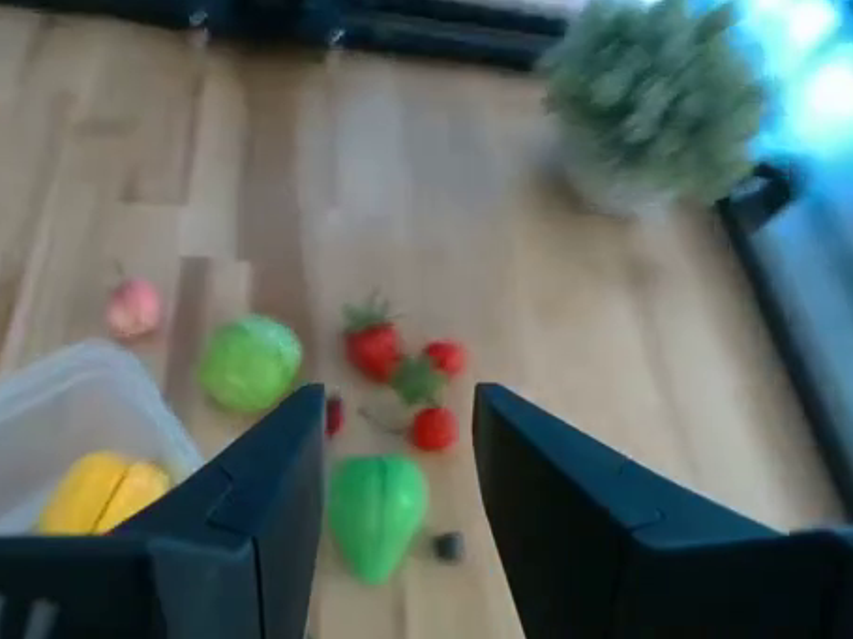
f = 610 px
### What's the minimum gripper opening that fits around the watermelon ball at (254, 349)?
approximately 4.8 cm

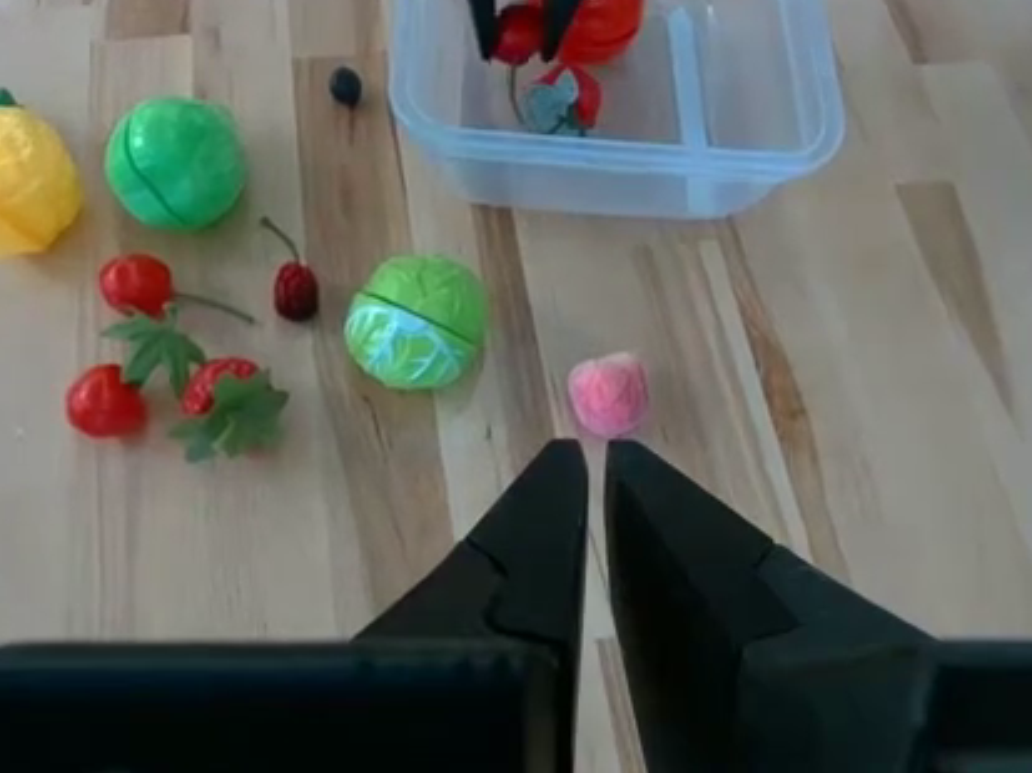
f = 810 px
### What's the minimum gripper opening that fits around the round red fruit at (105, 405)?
approximately 2.2 cm

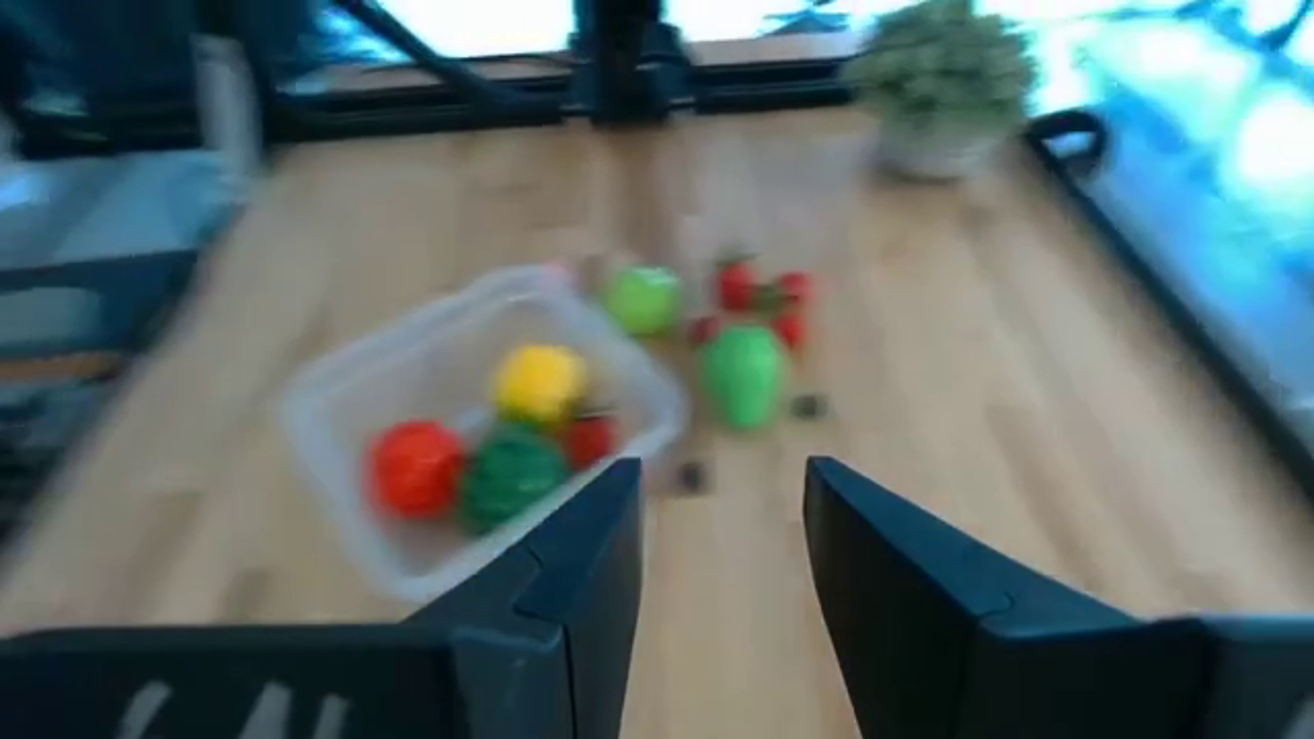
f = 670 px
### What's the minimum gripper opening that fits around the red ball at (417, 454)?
approximately 4.7 cm

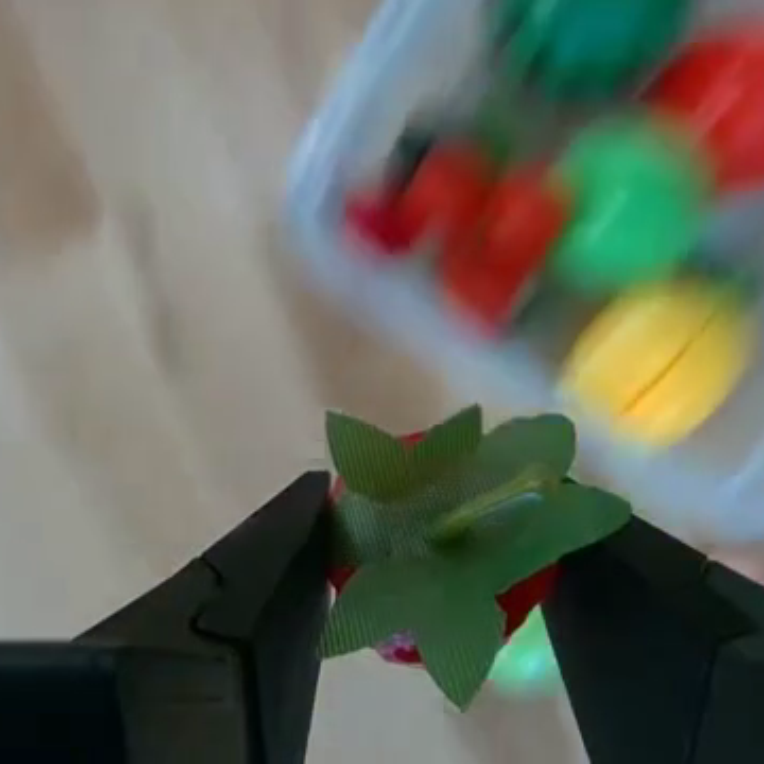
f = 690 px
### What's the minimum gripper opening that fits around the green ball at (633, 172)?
approximately 4.1 cm

